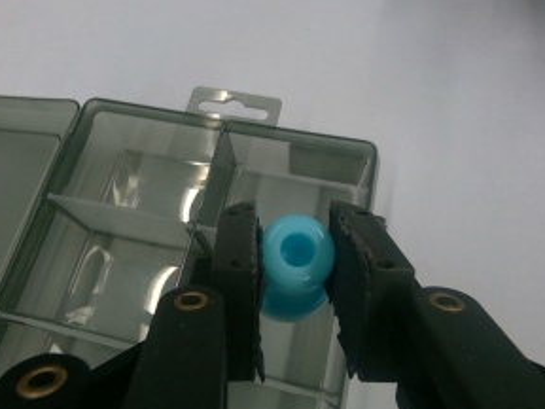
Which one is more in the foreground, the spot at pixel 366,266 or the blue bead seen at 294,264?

The closer one is the spot at pixel 366,266.

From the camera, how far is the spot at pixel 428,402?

6 cm, roughly.

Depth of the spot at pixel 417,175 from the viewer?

Close to 21 cm.

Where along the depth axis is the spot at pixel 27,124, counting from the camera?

Roughly 21 cm from the viewpoint.

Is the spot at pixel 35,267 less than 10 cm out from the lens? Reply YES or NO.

NO

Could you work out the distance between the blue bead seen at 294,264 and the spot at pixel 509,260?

They're about 14 cm apart.

